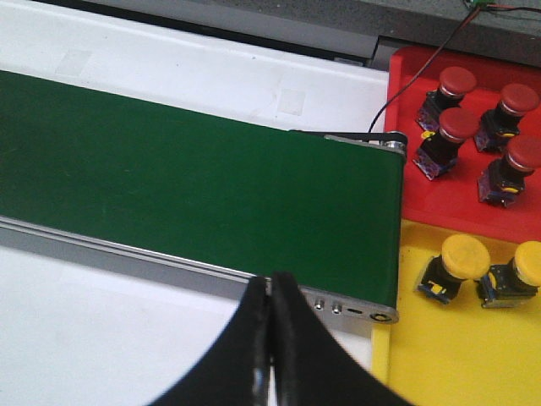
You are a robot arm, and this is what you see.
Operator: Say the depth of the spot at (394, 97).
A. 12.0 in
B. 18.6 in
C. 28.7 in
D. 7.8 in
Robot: B.
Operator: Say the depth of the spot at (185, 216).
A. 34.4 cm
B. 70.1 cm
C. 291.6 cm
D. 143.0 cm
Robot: A.
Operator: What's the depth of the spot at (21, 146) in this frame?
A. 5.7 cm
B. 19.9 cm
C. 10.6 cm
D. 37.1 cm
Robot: D.
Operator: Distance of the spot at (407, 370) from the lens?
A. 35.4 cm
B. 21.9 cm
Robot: A.
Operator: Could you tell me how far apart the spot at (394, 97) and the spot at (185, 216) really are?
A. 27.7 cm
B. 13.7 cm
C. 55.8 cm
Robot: A.
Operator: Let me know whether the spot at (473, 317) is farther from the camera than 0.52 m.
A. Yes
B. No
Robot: B.
